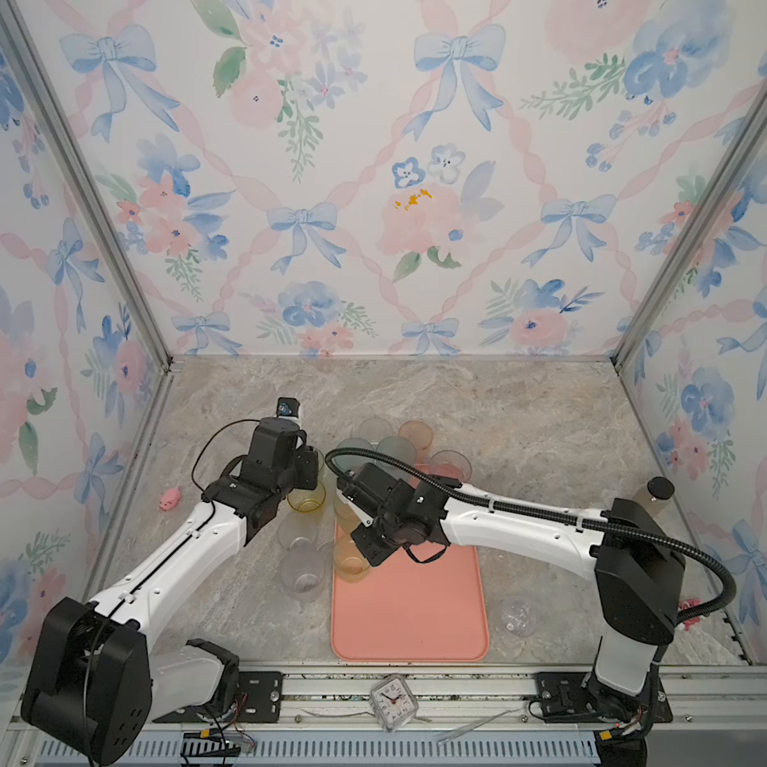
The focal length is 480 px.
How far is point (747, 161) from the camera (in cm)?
86.8
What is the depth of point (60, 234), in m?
0.88
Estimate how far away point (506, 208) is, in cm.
98.8
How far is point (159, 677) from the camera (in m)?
0.51
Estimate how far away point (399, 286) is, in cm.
112.9
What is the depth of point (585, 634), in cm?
82.4
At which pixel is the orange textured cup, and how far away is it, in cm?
(416, 432), 103.7 cm
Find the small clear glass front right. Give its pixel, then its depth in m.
(519, 619), 0.822 m
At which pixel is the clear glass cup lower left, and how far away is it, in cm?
(303, 571), 88.6 cm
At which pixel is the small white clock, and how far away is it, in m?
(394, 699), 0.736 m
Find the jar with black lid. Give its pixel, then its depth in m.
(661, 488), 0.898 m
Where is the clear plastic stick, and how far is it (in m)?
(507, 712), 0.747 m
